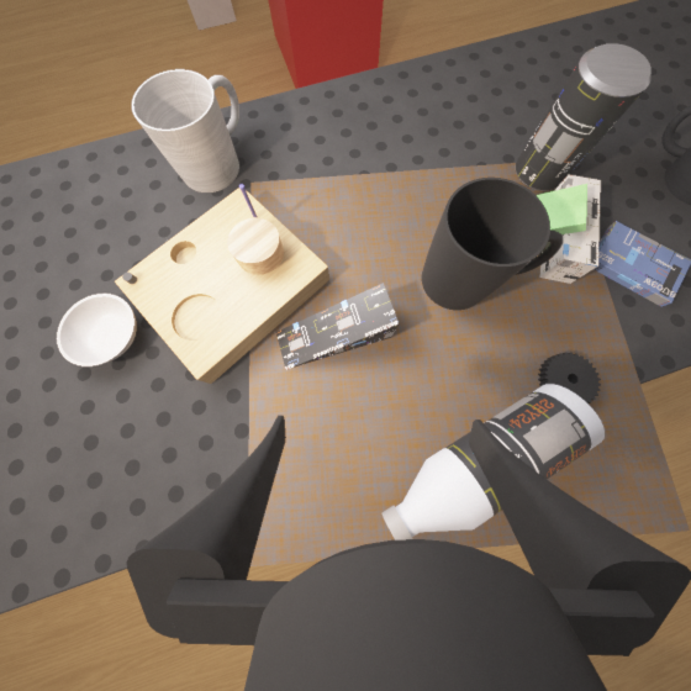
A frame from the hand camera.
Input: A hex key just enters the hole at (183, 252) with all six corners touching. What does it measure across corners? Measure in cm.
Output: 3 cm
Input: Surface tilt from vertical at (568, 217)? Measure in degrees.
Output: 55 deg
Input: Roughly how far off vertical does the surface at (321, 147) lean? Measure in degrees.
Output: 90 deg
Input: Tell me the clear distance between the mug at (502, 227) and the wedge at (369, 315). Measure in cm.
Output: 5 cm
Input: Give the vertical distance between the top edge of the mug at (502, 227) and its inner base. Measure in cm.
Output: 10 cm
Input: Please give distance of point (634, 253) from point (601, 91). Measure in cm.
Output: 18 cm
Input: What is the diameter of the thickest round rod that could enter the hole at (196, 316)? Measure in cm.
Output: 5 cm
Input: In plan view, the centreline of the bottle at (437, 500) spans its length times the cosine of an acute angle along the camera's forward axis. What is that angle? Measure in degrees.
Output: 63 deg
